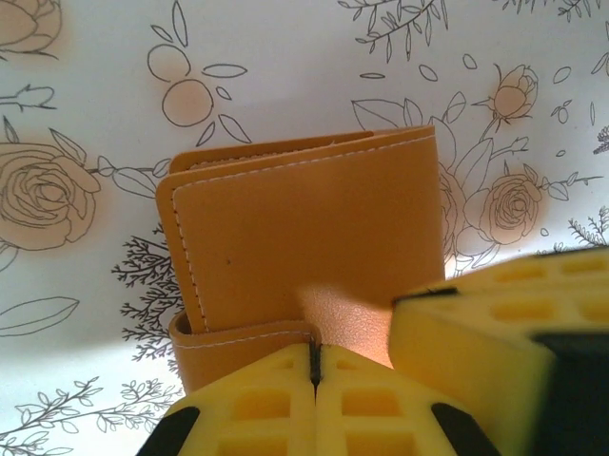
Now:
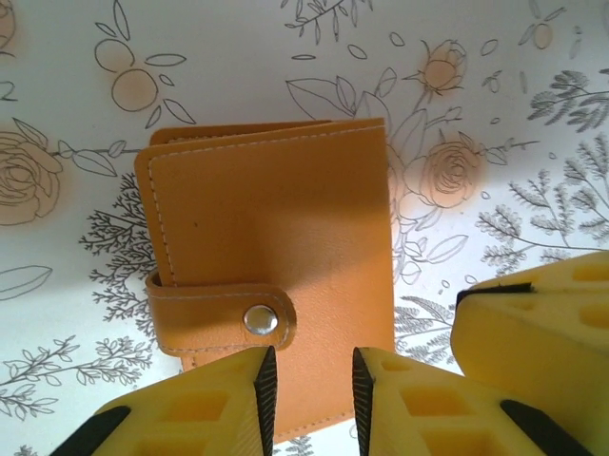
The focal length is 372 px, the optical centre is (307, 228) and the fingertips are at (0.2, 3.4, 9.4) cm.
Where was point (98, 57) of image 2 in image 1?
[151, 64]
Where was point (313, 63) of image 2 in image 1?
[382, 82]
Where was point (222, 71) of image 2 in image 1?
[284, 87]
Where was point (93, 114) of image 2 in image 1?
[140, 128]
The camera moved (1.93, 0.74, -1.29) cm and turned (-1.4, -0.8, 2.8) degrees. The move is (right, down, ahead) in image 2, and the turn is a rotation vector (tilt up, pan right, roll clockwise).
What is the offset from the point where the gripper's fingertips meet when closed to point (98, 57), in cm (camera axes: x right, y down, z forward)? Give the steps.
Same point in image 1: (151, 64)
Lens distortion: small
With the camera's turn undone = (151, 64) rotated by (1.4, 0.8, -2.8) degrees = (147, 62)
Parallax in x = 147 − 98 = 49 px
Pixels from centre = 147 − 307 = -160 px
Depth = (focal length × move right − pixels from centre × move ahead) / parallax = (372 × 1.93 − (-160) × (-1.29)) / 49 = (717.96 − 206.4) / 49 = 511.56 / 49 = 10.4 cm
Right of the camera = (x − centre x) × depth / focal length = (98 − 307) × 10.4 / 372 = -5.8 cm
Down from the camera = (y − centre y) × depth / focal length = (57 − 228) × 10.4 / 372 = -4.8 cm
From the fingertips = (right, down, depth) − fingertips = (-5.8, -4.8, 10.4) − (0.2, 3.4, 9.4) = (-6.0, -8.2, 1.0) cm
Would closing now pinch that exact spot? no
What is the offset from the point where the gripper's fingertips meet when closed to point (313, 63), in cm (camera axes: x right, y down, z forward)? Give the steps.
Same point in image 1: (382, 82)
Lens distortion: small
With the camera's turn undone = (382, 82) rotated by (1.4, 0.8, -2.8) degrees = (381, 67)
Parallax in x = 381 − 313 = 68 px
Pixels from centre = 381 − 307 = 74 px
Depth = (focal length × move right − pixels from centre × move ahead) / parallax = (372 × 1.93 − 74 × (-1.29)) / 68 = (717.96 − (-95.46)) / 68 = 813.42 / 68 = 12.0 cm
Right of the camera = (x − centre x) × depth / focal length = (313 − 307) × 12.0 / 372 = 0.2 cm
Down from the camera = (y − centre y) × depth / focal length = (63 − 228) × 12.0 / 372 = -5.3 cm
From the fingertips = (right, down, depth) − fingertips = (0.2, -5.3, 12.0) − (0.2, 3.4, 9.4) = (0.0, -8.7, 2.6) cm
Would closing now pinch that exact spot? no
